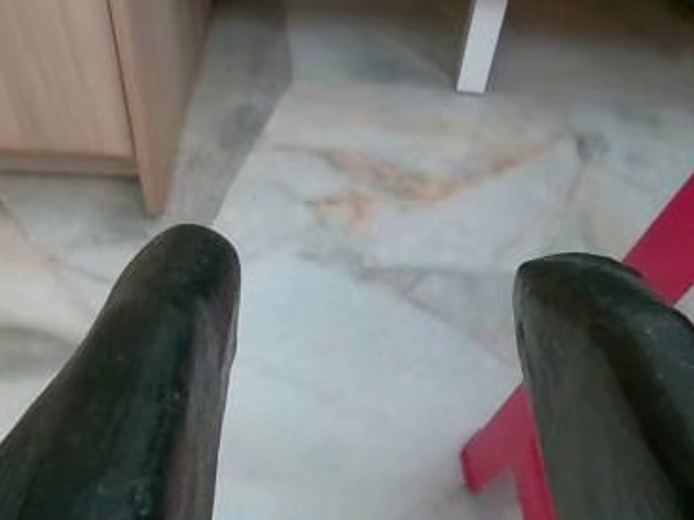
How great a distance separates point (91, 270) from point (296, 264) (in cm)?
20.9

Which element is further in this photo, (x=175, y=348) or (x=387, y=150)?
(x=387, y=150)

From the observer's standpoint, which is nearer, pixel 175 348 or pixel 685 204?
pixel 175 348

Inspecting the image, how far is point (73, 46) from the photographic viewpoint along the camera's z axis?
660mm

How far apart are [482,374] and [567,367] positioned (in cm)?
67.4

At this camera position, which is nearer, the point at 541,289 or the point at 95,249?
the point at 541,289

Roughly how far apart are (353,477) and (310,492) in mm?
40

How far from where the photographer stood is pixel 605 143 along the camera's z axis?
96.9 cm

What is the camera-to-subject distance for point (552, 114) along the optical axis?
993 mm

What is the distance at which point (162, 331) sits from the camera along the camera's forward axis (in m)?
0.07

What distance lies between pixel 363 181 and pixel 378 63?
22.7 cm

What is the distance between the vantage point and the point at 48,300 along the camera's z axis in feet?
2.46

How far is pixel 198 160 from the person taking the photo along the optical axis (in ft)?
2.92

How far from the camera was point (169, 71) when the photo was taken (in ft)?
2.65

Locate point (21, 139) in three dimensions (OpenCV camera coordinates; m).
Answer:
(-0.322, -0.119, 0.747)

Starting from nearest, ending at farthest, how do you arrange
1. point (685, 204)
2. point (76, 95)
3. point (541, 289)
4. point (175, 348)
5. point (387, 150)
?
1. point (175, 348)
2. point (541, 289)
3. point (685, 204)
4. point (76, 95)
5. point (387, 150)

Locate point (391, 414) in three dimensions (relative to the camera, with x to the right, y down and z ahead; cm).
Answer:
(4.0, 14.0, 70.8)

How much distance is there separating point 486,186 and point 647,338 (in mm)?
845

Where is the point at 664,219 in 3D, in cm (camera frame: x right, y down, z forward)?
(16.8, -2.2, 41.2)

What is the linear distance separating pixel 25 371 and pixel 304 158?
1.278 feet

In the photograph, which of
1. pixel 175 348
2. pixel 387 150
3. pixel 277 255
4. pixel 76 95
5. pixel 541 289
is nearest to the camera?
pixel 175 348

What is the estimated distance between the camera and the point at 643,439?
67mm

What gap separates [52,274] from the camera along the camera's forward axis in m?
0.77
